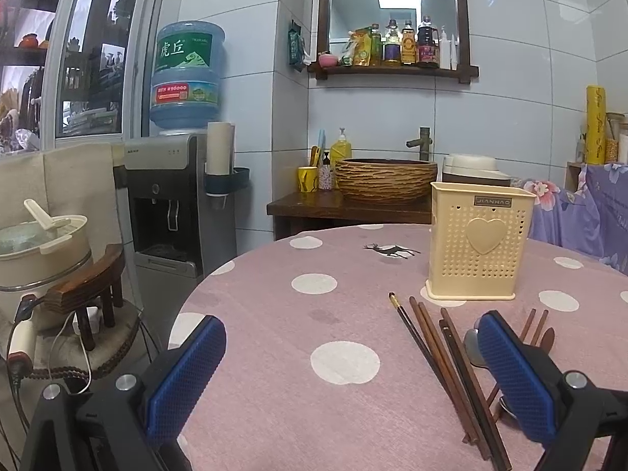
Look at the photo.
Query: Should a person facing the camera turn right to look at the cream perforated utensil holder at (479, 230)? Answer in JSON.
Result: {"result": "no"}
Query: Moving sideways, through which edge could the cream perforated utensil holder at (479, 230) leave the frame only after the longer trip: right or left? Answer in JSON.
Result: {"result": "left"}
